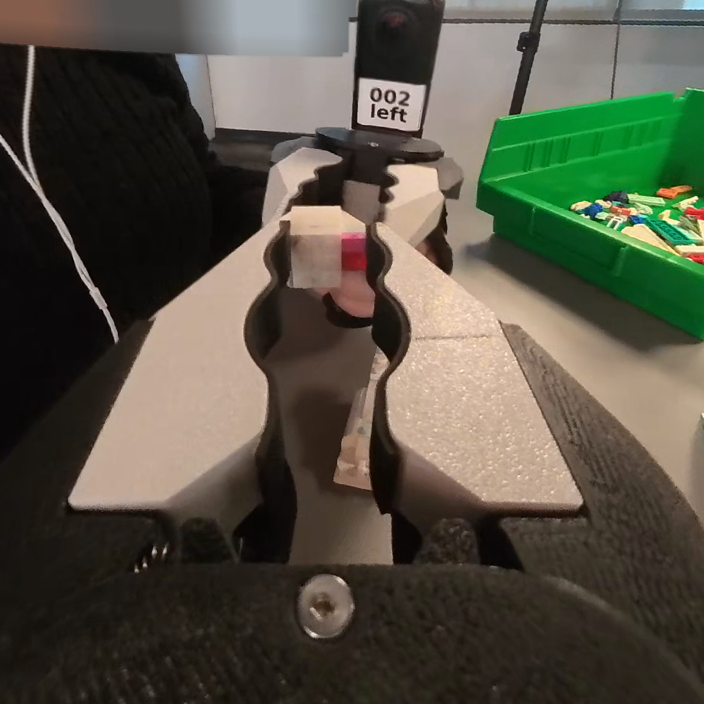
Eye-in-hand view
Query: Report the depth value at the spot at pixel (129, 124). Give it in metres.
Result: 0.267 metres
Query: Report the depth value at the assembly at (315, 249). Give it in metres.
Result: 0.143 metres
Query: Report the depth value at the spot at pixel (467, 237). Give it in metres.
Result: 0.436 metres
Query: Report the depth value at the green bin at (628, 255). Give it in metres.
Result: 0.323 metres
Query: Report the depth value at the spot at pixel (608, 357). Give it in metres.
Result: 0.311 metres
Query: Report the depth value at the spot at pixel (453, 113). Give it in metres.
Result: 2.767 metres
